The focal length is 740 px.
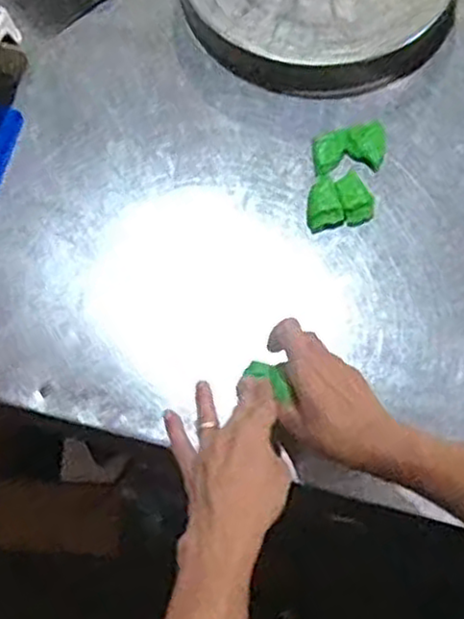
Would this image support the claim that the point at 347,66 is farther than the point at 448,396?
Yes

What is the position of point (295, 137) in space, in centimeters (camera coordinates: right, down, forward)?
(6.6, -17.9, 76.8)

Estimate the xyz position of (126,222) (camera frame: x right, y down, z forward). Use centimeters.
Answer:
(-10.8, -8.9, 75.4)

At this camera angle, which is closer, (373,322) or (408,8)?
(373,322)

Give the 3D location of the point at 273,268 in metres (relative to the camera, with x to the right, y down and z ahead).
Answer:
(0.041, -0.041, 0.739)

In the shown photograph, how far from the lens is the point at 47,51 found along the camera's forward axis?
2.710ft

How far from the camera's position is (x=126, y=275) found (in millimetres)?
736

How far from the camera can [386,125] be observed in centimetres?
77.6

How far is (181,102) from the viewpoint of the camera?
799 mm

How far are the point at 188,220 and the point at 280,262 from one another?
10.4 cm

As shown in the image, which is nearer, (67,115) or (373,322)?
(373,322)

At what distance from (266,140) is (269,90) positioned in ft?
0.209

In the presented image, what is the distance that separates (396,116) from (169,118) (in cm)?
24.2

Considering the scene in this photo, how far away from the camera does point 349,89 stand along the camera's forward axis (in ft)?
2.580

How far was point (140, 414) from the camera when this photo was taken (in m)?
0.684

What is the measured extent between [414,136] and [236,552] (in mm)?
483

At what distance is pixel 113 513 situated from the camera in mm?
1419

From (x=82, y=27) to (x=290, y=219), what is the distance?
1.110 ft

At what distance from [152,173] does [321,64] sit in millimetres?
212

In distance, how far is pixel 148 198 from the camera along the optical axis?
0.762m

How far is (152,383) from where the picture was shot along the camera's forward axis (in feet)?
2.293
